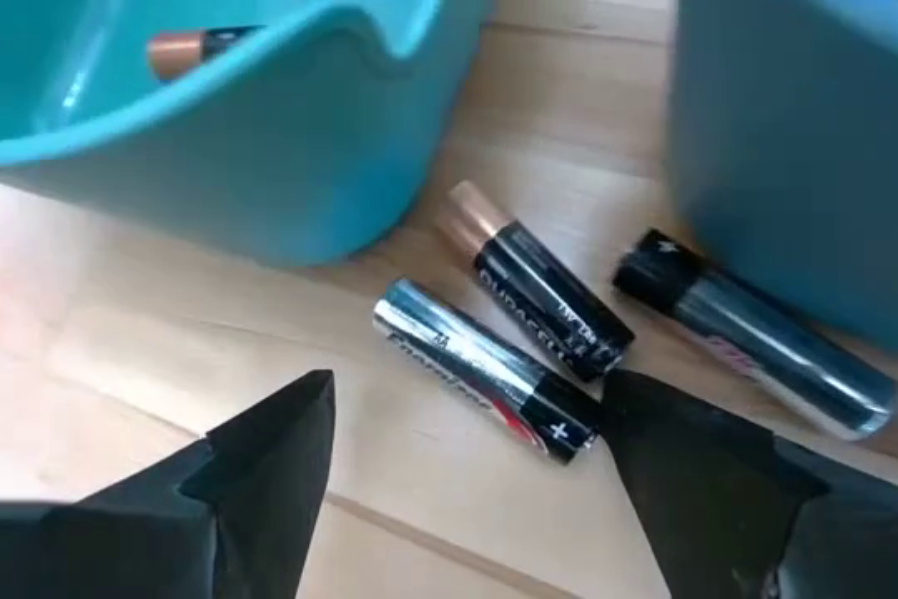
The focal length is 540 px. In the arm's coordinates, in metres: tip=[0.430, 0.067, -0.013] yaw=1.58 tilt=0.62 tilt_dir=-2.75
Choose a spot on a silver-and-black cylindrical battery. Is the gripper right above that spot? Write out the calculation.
Silver-and-black cylindrical battery: pixel (835, 390)
Going straight down, the gripper lands at: (470, 397)
Gap right in the image: about 0.060 m
Gap up in the image: about -0.001 m
Image right, in the arm's axes = (cos(yaw), sin(yaw)) = (cos(1.58), sin(1.58)) = (-0.009, 1.000)
Image up, in the arm's axes = (-sin(yaw), cos(yaw)) = (-1.000, -0.009)
Move = gap right * image right + gap up * image up = 0.060 * (-0.009, 1.000) + (-0.001) * (-1.000, -0.009) = (0.000, 0.060) m
Target = tip + move = (0.430, 0.067) + (0.000, 0.060) = (0.430, 0.127) m
Distance to move = sqrt(0.000^2 + 0.060^2) = 0.060 m
Lined up (within 0.02 m)? 0.060 >= 0.02, so no
